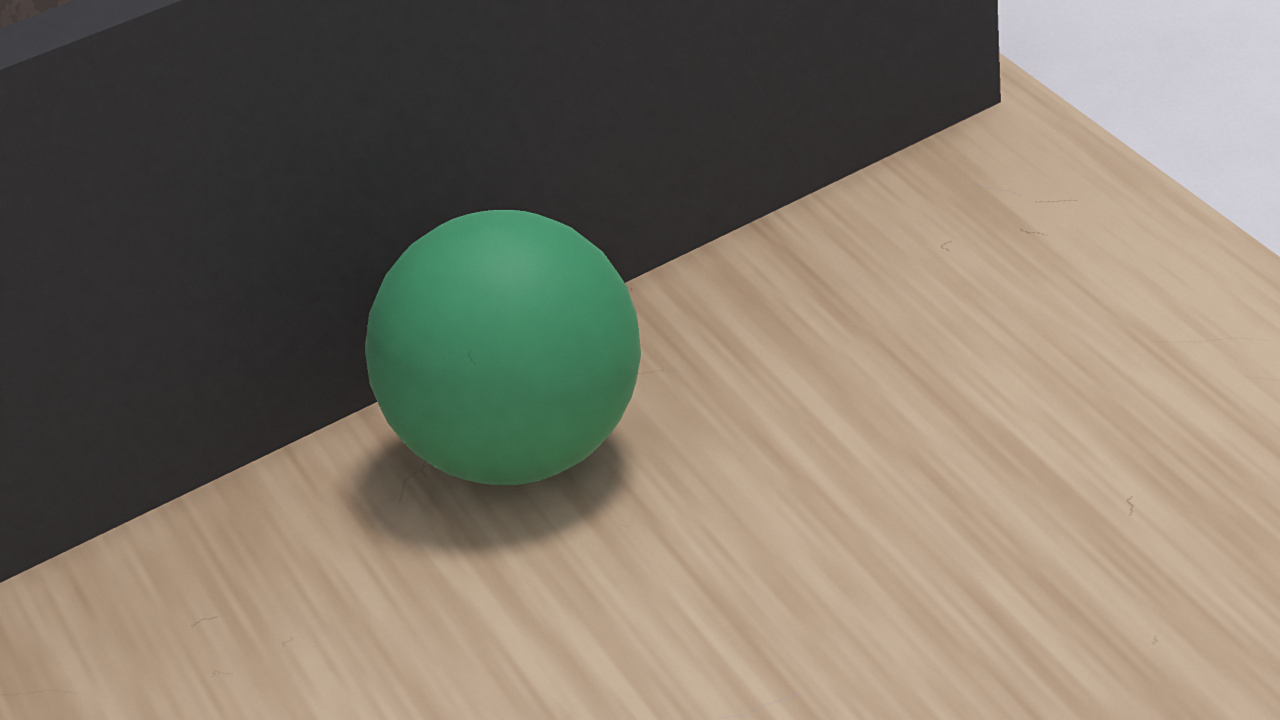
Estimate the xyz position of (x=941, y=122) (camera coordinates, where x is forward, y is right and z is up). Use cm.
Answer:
(58.3, 5.2, 4.1)

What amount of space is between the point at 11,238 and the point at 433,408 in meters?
0.06

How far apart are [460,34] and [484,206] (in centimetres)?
2.9

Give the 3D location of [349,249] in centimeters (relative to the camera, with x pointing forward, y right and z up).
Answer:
(50.3, -4.3, 1.7)

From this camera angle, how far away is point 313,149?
1.615ft

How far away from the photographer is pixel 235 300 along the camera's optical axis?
49.2cm

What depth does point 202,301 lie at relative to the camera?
1.601 feet

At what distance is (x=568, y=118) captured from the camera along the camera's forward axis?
0.52 meters

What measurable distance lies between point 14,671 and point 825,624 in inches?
4.37

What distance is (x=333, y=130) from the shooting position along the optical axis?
49.4 cm

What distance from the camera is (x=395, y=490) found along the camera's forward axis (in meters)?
0.49

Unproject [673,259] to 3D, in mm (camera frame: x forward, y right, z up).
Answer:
(550, 5, 16)

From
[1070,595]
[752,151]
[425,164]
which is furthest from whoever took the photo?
[752,151]

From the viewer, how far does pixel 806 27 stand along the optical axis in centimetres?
55.3

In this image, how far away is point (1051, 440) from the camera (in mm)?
491

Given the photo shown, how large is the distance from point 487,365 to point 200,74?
0.06 metres

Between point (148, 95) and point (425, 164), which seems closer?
point (148, 95)

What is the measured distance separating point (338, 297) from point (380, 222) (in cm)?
1.3

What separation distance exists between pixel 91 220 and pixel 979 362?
137mm

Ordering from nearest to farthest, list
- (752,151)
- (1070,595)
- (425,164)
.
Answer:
(1070,595) < (425,164) < (752,151)

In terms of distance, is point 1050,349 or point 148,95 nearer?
point 148,95

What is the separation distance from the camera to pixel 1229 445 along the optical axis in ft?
1.59

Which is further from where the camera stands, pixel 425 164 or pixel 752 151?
pixel 752 151
